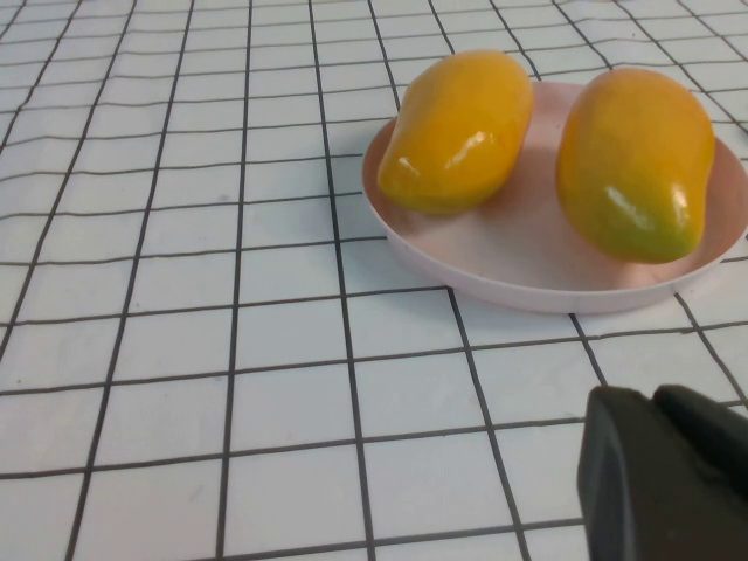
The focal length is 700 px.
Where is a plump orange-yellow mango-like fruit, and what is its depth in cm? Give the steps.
Pixel: (463, 119)
Opposite edges: (399, 111), (519, 152)
Size in pixels = sqrt((519 - 399)^2 + (152 - 111)^2) = 127 px
Actual size: about 6.1 cm
Distance = focal length * actual size / size in pixels = 700 * 6.1 / 127 = 33.6 cm
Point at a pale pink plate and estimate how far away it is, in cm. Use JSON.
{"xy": [512, 254], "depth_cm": 33.0}
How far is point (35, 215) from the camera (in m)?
0.373
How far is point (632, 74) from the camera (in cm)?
33.1
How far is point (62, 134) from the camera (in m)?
0.435
